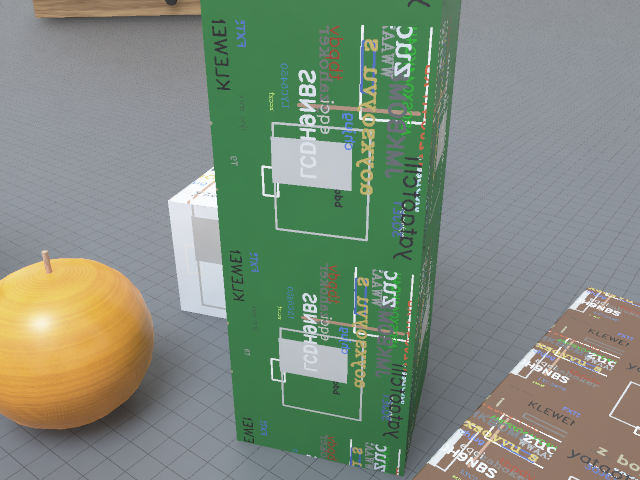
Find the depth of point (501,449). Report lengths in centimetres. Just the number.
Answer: 19.8
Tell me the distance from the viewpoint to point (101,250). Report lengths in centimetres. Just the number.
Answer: 44.4
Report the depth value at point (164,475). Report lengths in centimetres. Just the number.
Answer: 26.4
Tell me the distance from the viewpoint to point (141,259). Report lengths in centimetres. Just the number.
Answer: 43.3
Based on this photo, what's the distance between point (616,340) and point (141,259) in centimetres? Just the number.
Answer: 30.5
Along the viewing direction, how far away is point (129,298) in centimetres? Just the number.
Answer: 27.8
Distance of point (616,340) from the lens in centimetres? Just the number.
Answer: 24.9
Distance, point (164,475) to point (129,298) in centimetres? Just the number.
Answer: 7.7
